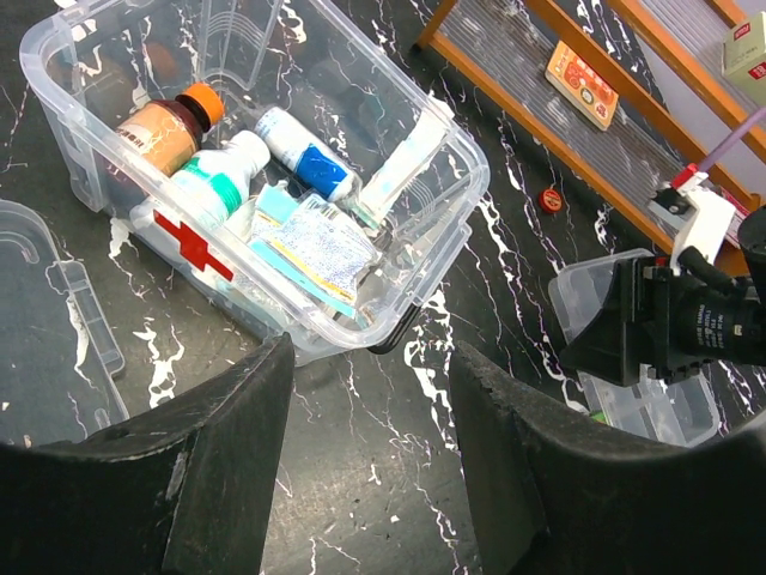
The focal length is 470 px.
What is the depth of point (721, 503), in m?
0.037
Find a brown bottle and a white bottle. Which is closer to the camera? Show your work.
Brown bottle: pixel (165, 131), depth ≈ 29.8 cm
White bottle: pixel (304, 155), depth ≈ 35.3 cm
Depths: 29.8 < 35.3
Answer: brown bottle
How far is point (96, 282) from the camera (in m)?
0.300
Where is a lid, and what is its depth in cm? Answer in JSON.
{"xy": [62, 356], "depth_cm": 28.1}
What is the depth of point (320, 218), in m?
0.338
